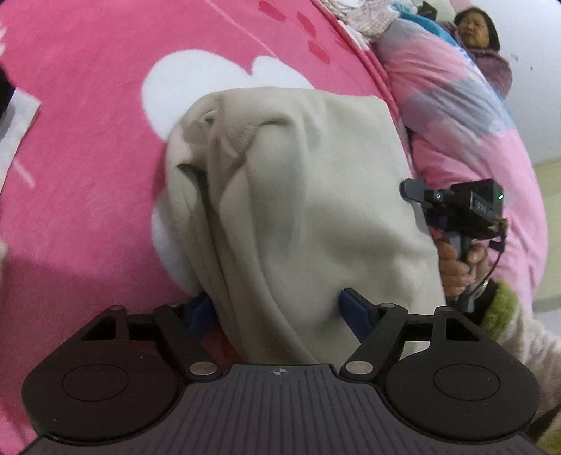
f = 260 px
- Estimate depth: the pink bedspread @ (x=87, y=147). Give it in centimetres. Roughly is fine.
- approx. 9 cm
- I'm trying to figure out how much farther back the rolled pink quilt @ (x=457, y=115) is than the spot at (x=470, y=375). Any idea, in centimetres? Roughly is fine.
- approx. 35 cm
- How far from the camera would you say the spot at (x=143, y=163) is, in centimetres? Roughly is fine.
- approx. 12 cm
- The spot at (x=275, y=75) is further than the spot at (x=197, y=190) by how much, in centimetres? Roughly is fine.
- approx. 10 cm
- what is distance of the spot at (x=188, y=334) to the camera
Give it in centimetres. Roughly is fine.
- approx. 8 cm
